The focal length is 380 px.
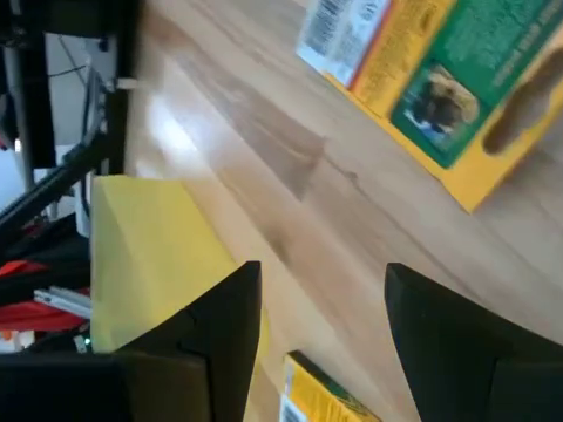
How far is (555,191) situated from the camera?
116 millimetres

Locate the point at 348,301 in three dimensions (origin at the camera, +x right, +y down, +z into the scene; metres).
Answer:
(0.035, 0.047, 0.196)

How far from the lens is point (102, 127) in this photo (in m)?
0.435

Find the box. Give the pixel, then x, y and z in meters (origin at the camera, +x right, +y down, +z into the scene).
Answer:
(462, 69), at (0.059, -0.046, 0.123)

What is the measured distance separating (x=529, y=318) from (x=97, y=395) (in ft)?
0.454

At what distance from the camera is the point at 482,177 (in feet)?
0.394

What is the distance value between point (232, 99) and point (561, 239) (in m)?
0.204

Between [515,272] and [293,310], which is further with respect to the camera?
[293,310]

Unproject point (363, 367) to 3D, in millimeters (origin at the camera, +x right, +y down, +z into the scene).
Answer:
(42, 81, 195)

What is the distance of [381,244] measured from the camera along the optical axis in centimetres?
17.4

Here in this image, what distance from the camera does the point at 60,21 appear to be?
1.134 feet

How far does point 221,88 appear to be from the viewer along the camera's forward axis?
0.266 meters

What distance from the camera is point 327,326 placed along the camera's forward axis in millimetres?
212

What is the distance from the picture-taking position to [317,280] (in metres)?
0.214

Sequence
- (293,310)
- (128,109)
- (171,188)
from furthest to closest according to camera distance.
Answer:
(128,109) > (171,188) > (293,310)

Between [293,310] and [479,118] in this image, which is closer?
[479,118]

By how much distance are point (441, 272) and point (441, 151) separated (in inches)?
1.97
